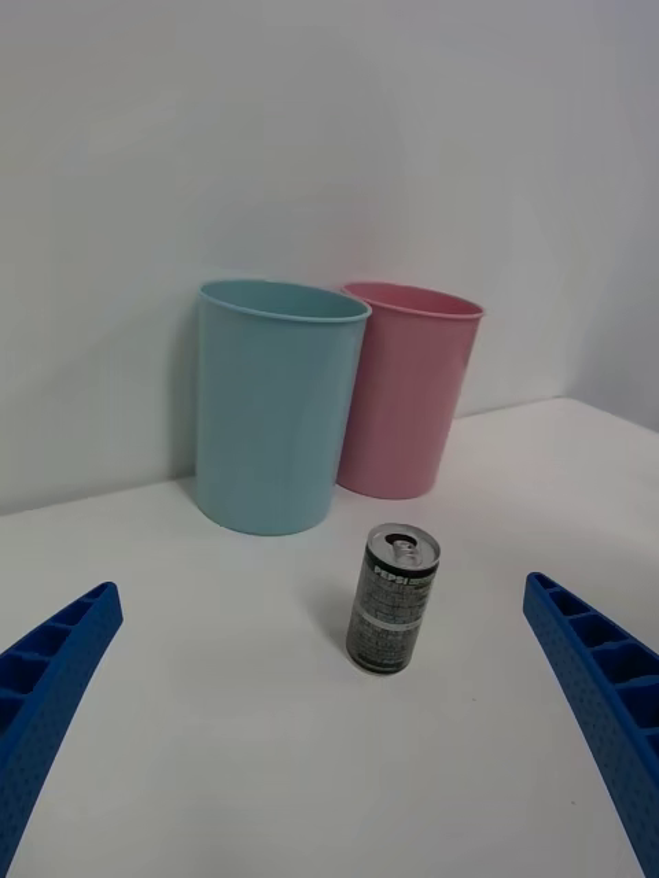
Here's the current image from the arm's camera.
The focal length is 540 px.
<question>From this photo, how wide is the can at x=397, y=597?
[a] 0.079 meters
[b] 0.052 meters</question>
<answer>b</answer>
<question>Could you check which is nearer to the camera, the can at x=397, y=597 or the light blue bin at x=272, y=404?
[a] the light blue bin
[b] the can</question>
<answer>b</answer>
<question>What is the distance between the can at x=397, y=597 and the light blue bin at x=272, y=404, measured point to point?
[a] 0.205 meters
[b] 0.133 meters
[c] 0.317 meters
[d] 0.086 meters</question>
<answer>a</answer>
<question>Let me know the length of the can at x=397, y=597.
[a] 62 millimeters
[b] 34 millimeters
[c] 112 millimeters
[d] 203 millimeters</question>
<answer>c</answer>
